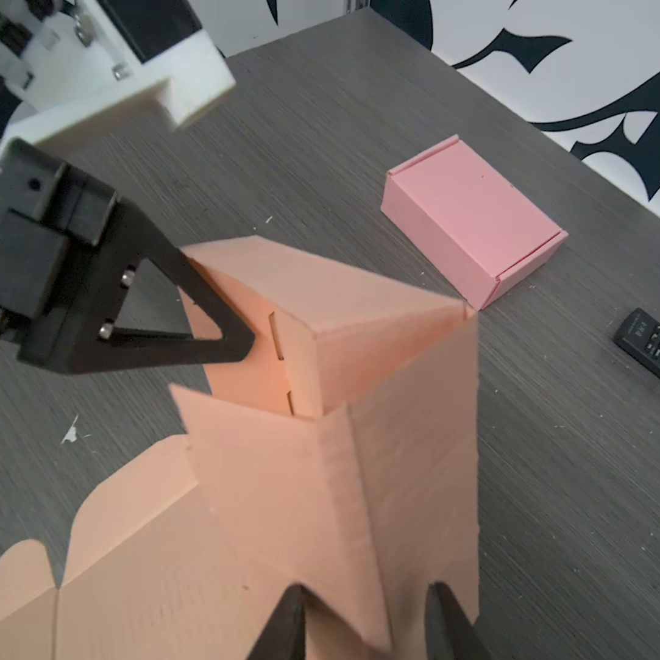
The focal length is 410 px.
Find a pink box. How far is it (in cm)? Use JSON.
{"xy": [486, 237], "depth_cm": 37.8}
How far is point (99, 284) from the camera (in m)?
0.154
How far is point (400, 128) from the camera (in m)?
0.505
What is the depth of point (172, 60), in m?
0.158
